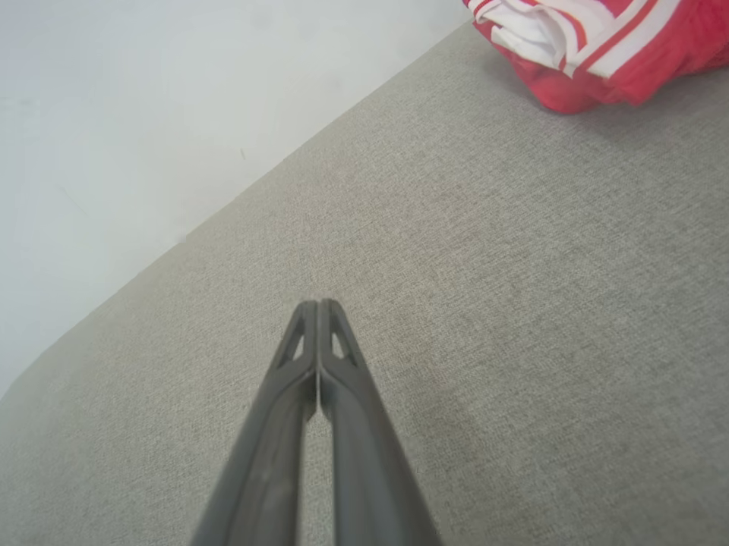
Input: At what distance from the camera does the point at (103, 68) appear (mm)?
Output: 487 millimetres.
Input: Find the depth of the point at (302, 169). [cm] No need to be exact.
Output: It's roughly 36 centimetres from the lens.
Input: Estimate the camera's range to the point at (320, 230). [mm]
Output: That's 261 millimetres.
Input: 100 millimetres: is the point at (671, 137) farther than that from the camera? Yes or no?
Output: Yes
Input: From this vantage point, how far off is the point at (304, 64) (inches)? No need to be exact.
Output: 21 inches from the camera.
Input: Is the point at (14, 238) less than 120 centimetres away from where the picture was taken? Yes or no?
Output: Yes
